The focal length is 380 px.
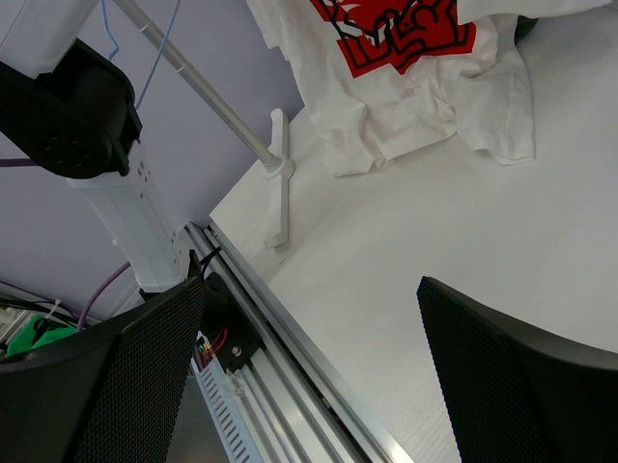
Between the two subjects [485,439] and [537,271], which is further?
[537,271]

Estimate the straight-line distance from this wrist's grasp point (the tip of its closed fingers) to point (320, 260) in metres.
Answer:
0.40

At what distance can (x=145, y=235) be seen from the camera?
0.41 meters

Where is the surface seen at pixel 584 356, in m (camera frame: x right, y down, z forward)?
(0.051, 0.023, 0.070)

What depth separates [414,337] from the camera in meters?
0.41

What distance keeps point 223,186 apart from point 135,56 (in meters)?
0.30

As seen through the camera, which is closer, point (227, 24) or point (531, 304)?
point (531, 304)

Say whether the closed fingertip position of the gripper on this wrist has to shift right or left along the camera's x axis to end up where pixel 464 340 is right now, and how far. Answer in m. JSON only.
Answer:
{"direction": "right", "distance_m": 0.044}

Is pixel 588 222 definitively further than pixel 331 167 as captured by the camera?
No

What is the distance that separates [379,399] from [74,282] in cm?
66.4

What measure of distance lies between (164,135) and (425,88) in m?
0.49

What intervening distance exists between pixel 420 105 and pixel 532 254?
263mm

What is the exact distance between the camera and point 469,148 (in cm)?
47.0

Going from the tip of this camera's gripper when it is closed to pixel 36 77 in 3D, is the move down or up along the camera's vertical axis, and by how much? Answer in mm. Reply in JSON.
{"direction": "up", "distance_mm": 129}

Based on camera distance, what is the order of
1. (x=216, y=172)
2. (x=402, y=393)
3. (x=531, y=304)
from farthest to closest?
(x=216, y=172)
(x=402, y=393)
(x=531, y=304)

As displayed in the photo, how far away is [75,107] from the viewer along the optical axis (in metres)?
0.28

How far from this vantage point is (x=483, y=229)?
0.42 meters

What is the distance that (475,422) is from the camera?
0.322 ft

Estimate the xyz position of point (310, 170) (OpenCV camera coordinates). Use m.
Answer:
(-0.004, -0.117, 0.678)

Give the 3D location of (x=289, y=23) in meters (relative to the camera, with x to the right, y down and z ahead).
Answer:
(-0.038, -0.338, 0.598)

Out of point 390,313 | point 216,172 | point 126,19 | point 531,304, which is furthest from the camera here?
point 216,172

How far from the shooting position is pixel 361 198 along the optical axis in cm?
56.4

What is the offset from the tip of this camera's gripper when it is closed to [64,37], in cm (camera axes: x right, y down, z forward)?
(-16.6, -15.3, 10.3)

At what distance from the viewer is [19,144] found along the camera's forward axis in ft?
0.93

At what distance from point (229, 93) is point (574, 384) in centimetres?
79.4

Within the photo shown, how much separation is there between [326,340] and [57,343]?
1.326 feet

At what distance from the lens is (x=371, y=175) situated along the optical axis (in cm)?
58.0
